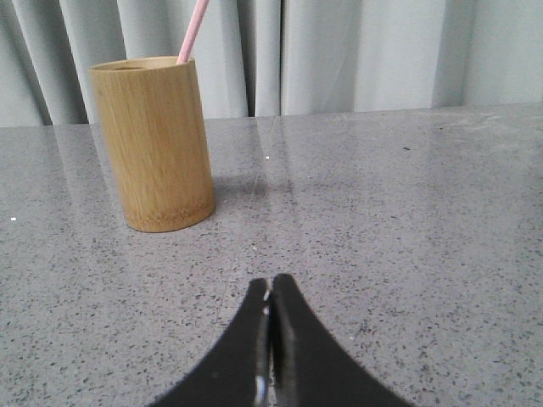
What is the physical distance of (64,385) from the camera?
0.673ft

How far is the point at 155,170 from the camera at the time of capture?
314 millimetres

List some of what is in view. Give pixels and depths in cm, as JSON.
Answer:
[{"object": "bamboo cylinder", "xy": [153, 142], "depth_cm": 30.5}]

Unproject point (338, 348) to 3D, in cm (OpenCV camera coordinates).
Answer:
(1.3, 2.9, 7.8)

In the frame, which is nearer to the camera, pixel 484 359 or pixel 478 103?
pixel 484 359

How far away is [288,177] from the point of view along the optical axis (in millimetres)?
432

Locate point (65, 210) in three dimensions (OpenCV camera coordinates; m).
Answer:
(-0.190, 0.016, 0.393)

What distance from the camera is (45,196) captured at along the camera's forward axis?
0.430m

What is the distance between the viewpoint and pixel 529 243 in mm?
289

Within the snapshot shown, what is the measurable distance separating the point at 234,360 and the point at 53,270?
272mm

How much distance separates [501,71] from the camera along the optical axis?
2.106 ft

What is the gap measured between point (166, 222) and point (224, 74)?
0.380 metres

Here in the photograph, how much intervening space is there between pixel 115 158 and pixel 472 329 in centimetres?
26.3

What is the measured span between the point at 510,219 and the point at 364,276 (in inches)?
5.45

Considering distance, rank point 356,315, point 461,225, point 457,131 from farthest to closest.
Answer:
point 457,131
point 461,225
point 356,315

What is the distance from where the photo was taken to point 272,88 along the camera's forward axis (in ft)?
2.164

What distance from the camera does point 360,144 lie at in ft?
1.686

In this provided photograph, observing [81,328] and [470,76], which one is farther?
[470,76]
